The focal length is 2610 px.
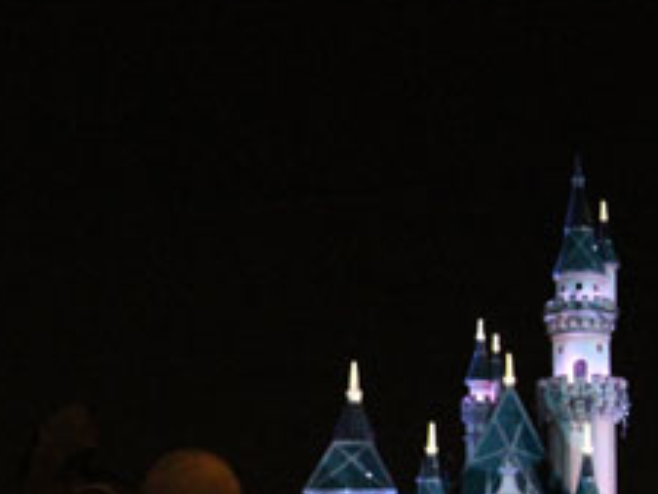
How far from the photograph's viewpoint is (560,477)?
7950 centimetres

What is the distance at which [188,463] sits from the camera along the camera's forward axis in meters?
7.53

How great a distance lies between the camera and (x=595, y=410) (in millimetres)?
80292

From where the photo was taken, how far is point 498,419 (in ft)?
258
